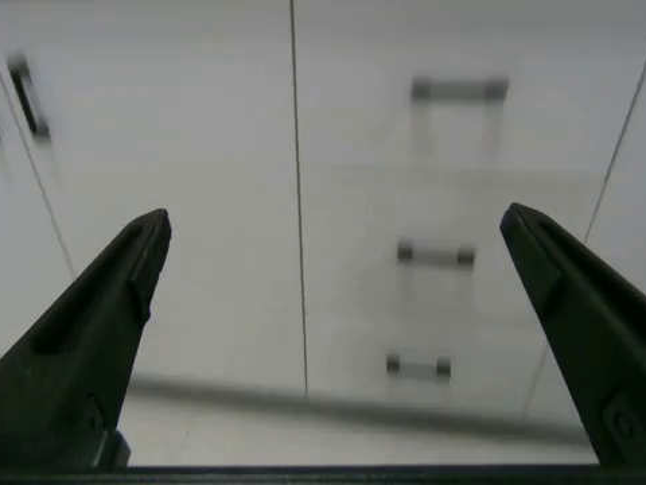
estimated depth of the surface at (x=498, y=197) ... 554 mm
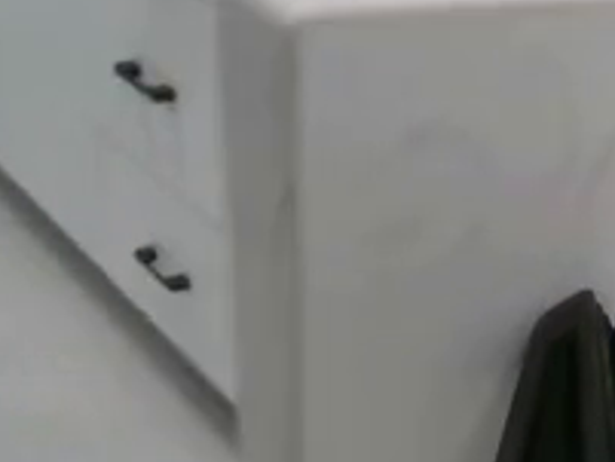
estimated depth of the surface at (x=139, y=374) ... 1362 mm
